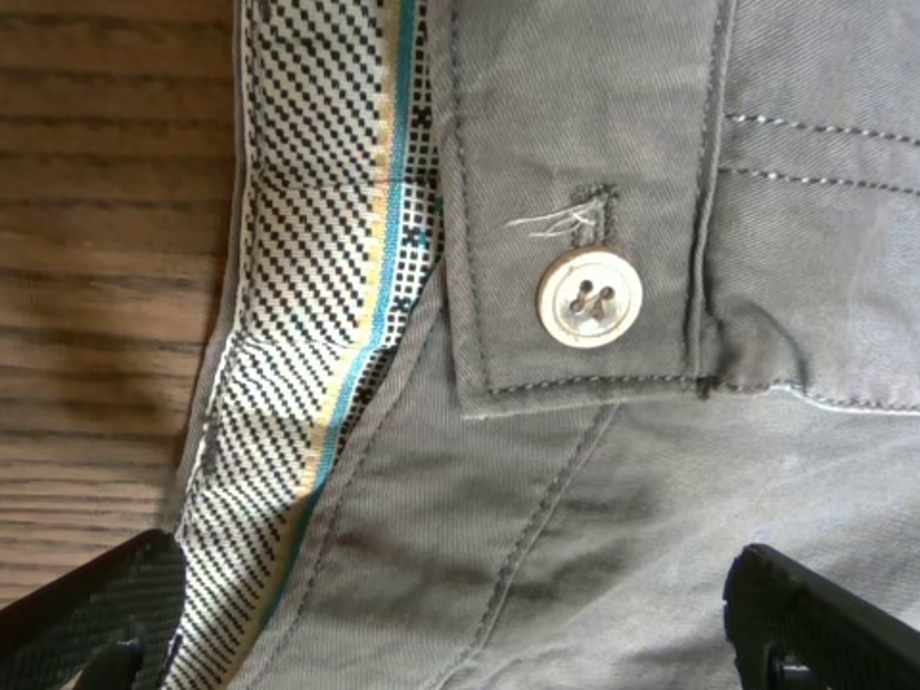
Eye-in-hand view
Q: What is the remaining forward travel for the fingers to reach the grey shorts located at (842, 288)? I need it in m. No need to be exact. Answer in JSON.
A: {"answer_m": 0.03}
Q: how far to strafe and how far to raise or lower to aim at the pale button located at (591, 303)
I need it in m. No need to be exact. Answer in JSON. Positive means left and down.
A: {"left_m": -0.02, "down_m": -0.03}
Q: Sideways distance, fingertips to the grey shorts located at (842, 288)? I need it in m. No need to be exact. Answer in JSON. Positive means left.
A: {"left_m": -0.07}
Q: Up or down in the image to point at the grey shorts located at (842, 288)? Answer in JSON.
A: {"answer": "up"}
